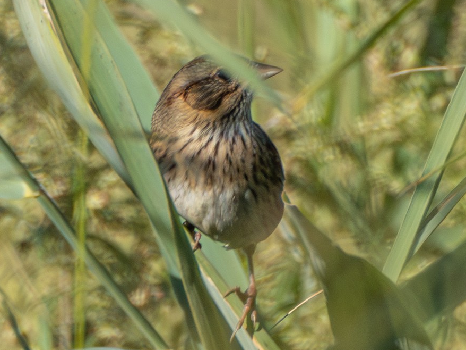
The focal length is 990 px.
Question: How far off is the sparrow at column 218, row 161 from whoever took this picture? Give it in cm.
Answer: 35.9 centimeters

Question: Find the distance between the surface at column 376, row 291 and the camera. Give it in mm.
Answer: 243 millimeters

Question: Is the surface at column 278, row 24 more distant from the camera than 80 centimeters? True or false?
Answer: false

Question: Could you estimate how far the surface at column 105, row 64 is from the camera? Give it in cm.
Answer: 26.1 centimeters

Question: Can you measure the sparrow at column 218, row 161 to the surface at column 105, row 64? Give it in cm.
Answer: 10.3 centimeters

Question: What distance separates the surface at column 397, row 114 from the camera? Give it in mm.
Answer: 349 millimeters

